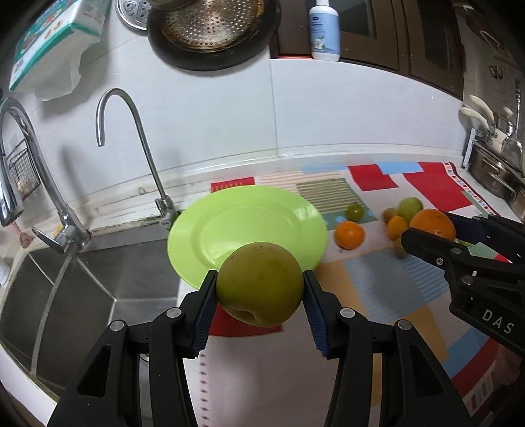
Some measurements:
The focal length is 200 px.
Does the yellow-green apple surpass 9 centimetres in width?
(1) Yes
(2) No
(2)
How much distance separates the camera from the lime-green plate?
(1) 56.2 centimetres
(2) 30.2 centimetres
(2)
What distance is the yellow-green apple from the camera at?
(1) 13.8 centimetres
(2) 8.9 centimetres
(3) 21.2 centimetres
(2)
